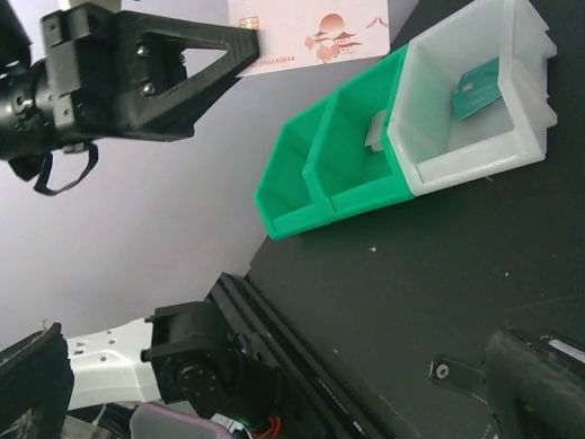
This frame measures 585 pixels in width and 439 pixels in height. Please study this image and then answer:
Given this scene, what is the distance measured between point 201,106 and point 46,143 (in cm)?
11.0

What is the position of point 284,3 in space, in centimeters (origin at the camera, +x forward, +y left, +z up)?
(22.6, 0.4, 11.3)

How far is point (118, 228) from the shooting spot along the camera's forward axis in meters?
0.67

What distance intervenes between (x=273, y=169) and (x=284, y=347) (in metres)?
0.25

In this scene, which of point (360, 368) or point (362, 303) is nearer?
point (360, 368)

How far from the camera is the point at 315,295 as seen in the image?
0.52 m

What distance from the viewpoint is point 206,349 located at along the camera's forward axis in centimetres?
38.5

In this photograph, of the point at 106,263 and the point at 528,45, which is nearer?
the point at 528,45

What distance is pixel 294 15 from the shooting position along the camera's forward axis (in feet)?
0.74

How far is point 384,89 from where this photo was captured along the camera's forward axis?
1.820ft

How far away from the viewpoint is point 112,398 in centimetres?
40.0

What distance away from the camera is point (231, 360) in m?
0.41

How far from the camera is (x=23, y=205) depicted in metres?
0.61

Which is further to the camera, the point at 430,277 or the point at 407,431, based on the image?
the point at 430,277

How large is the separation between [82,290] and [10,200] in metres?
0.17

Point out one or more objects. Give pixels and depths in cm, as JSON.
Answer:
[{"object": "VIP card", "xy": [311, 10], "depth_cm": 22.3}, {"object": "teal card", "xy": [477, 93], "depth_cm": 46.6}, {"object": "compartment tray", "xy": [337, 170], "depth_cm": 53.8}]

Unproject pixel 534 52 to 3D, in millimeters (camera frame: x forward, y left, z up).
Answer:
(403, -219, 151)

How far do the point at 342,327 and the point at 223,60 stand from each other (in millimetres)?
312
